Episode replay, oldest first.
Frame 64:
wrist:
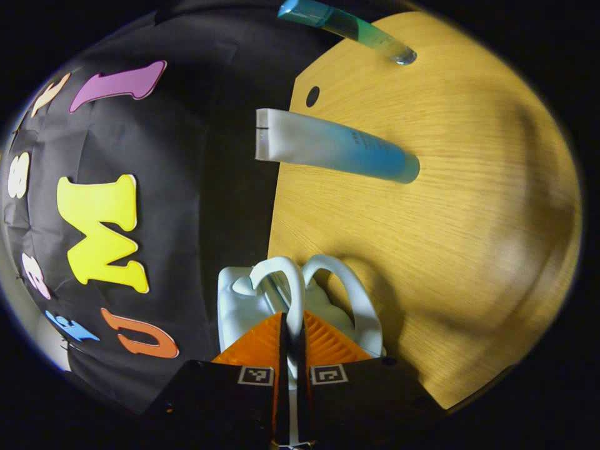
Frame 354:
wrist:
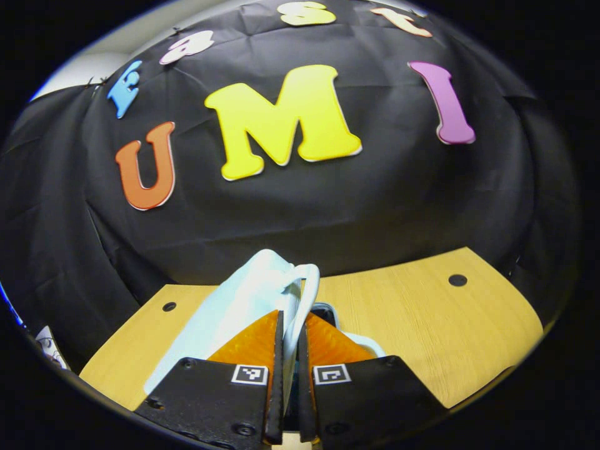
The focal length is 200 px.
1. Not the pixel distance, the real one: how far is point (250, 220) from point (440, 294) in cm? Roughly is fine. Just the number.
49
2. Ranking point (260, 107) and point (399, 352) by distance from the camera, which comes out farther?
point (260, 107)
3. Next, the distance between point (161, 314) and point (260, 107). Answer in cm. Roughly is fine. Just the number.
69
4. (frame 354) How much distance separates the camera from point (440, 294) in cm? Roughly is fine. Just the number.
34
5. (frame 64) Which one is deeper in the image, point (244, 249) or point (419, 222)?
point (244, 249)
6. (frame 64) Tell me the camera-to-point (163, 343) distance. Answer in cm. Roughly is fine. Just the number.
43
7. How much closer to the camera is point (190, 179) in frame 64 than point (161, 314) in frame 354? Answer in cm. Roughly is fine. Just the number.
6
